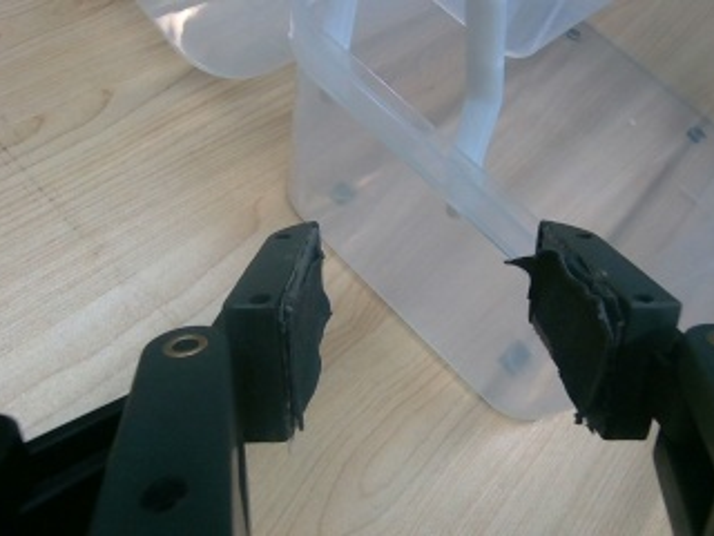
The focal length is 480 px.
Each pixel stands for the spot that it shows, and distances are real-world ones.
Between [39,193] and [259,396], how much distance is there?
0.191m

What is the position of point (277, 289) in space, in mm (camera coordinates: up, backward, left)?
(-4, -83, 13)

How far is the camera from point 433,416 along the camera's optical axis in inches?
8.12

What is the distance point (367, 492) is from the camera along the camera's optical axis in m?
0.188

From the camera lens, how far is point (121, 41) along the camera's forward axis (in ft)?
0.882

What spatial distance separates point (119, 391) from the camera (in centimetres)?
18.9

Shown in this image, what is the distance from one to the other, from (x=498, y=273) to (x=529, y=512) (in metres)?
0.111

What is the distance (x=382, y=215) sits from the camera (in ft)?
0.816

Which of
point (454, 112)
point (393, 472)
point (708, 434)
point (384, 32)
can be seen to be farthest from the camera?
point (384, 32)

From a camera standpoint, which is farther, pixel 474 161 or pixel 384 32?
pixel 384 32

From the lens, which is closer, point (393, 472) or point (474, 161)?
point (474, 161)

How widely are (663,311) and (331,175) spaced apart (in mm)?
156

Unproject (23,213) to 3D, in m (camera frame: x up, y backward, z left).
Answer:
(0.023, -0.214, 0.141)

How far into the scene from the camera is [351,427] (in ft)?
0.649

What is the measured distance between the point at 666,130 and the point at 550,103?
3.74 inches

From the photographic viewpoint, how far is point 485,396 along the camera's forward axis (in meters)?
0.213

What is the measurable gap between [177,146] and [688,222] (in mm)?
306

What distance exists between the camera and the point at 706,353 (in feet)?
0.215

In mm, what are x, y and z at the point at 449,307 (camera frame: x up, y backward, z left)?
(-19, -232, -45)

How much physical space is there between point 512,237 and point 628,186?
0.697ft

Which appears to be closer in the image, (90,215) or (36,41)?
(90,215)

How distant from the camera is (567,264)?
0.092m

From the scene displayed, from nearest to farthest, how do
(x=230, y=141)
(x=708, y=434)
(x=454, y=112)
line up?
(x=708, y=434), (x=230, y=141), (x=454, y=112)
